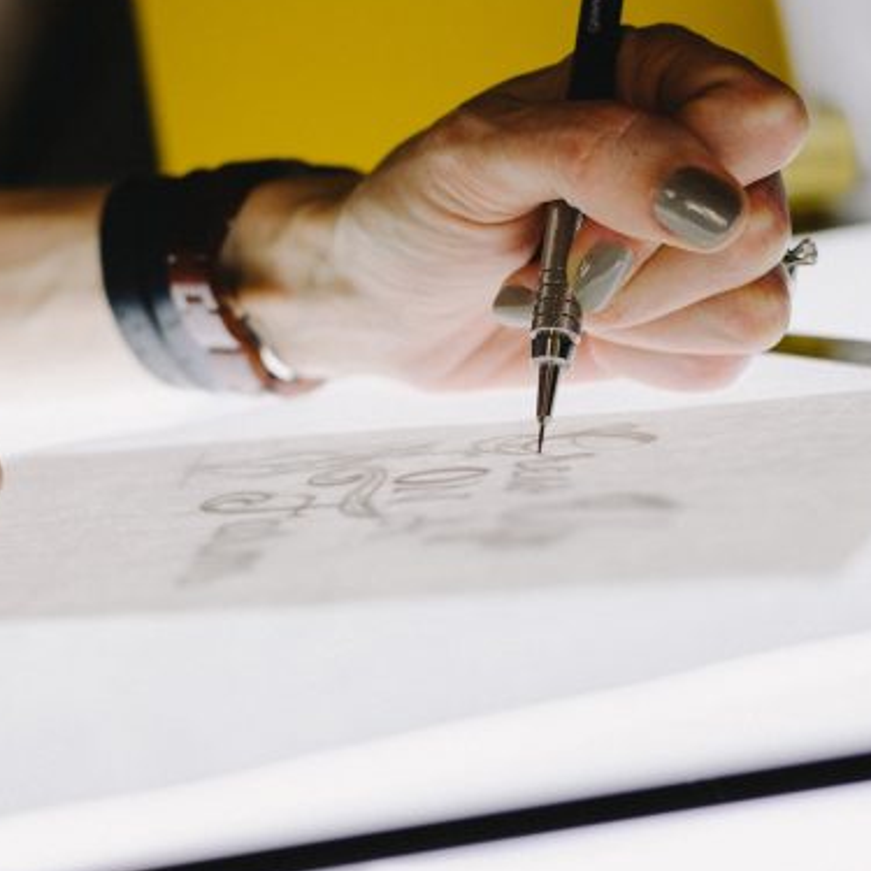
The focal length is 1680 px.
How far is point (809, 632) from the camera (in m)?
0.25
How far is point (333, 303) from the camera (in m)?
0.42
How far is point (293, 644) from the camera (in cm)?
26.8
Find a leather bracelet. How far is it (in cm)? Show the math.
Location: (189, 277)
Opposite edges: (168, 177), (212, 389)
Size in the image = sqrt((212 - 168)**2 + (389 - 177)**2) = 217 px
Physical size ~ 5.4 cm
Depth = focal length * physical size / size in the image = 1680 * 5.4 / 217 = 41.8 cm
